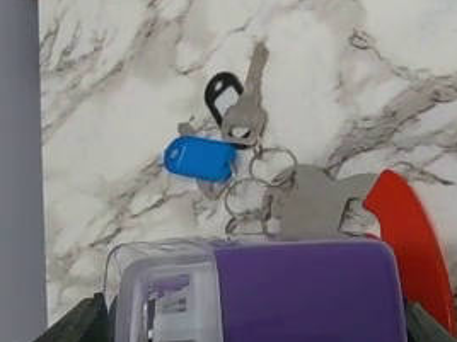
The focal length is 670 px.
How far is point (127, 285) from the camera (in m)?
0.119
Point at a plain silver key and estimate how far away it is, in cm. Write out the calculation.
Pixel: (244, 118)
Edges: (235, 144), (268, 55)
Apparent size = √((268 − 235)² + (144 − 55)²) = 95 px
Physical size ≈ 4.8 cm
Depth = focal length × physical size ÷ apparent size = 670 × 4.8 ÷ 95 = 33.9 cm
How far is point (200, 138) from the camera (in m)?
0.347
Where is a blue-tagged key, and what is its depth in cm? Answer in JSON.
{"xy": [200, 159], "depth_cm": 34.0}
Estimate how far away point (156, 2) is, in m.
0.395
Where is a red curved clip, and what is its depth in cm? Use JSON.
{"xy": [393, 201], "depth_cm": 28.1}
